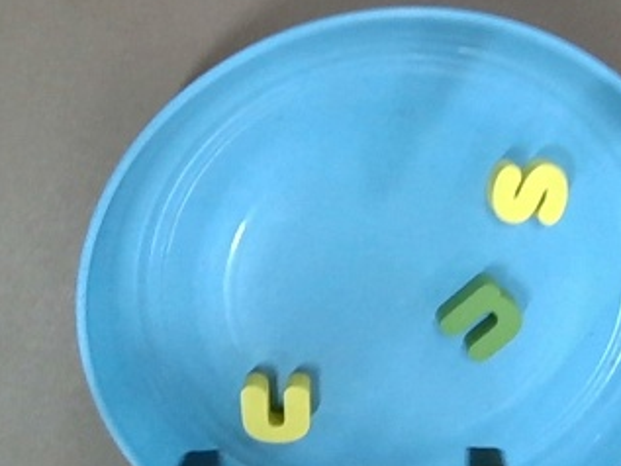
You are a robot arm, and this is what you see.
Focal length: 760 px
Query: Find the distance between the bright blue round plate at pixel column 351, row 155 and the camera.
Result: approximately 233 mm
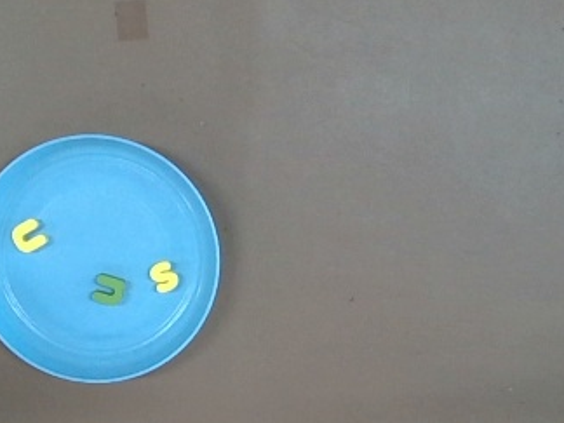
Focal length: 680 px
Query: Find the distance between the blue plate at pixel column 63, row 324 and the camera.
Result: approximately 536 mm
